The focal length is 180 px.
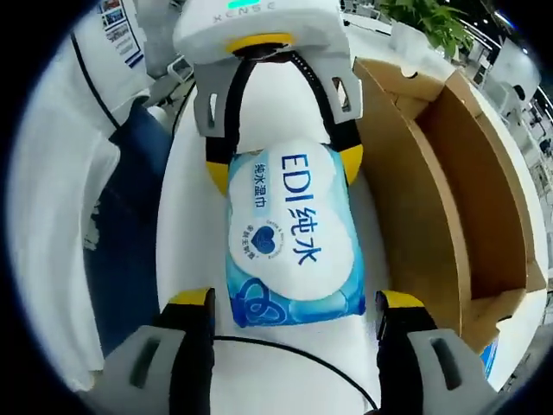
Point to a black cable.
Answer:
(285,347)

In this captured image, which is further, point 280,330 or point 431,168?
point 431,168

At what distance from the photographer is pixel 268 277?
9.7 cm

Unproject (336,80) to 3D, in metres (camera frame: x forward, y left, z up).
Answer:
(0.101, -0.034, 0.091)

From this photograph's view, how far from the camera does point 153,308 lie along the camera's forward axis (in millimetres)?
138

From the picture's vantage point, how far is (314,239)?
10.3cm

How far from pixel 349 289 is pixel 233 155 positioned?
0.130 m

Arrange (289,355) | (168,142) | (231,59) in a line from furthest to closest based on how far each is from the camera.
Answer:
(168,142), (289,355), (231,59)

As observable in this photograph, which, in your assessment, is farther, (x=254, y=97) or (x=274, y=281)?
(x=254, y=97)

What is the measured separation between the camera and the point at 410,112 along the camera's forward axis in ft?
0.658

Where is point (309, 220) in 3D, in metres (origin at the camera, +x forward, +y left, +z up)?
(0.107, -0.013, -0.006)

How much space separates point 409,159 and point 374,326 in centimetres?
14.6

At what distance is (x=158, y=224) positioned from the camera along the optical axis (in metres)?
0.178

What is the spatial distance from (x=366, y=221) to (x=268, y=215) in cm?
10.6

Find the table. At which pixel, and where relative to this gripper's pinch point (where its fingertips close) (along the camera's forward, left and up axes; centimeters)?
(199, 242), offset (4.1, 10.2, 2.3)

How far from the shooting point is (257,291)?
3.84 inches

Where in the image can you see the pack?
(294, 234)

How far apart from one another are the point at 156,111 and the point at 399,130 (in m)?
0.579

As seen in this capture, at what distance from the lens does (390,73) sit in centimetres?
14.4

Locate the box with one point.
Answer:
[432,199]

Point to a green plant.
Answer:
(428, 17)

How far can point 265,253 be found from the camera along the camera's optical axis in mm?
102
